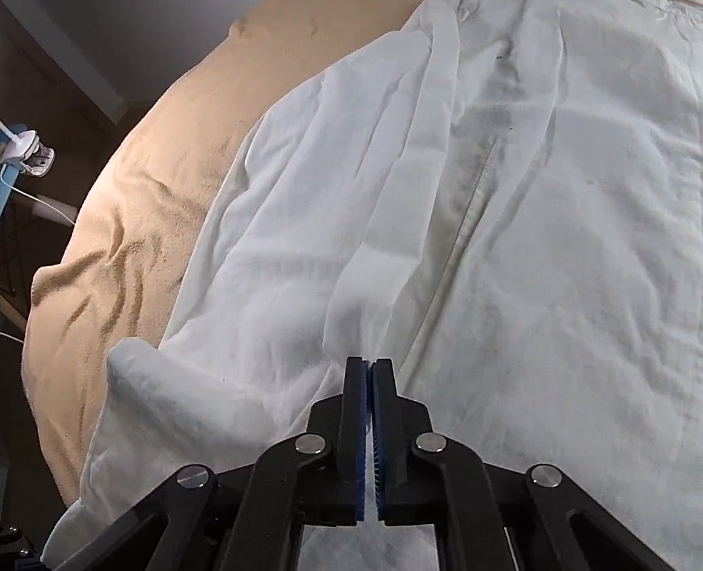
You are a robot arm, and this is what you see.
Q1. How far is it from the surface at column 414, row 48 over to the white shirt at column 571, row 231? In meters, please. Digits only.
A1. 0.141

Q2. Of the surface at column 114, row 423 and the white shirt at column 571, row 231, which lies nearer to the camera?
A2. white shirt at column 571, row 231

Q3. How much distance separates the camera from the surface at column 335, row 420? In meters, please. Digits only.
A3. 0.091

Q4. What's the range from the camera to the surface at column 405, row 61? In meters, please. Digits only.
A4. 0.183

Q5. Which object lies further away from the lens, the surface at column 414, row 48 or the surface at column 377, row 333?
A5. surface at column 414, row 48

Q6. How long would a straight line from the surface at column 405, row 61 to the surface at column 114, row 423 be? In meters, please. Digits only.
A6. 0.258

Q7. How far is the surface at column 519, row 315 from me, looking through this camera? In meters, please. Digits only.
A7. 0.126

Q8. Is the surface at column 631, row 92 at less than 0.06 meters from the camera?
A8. no

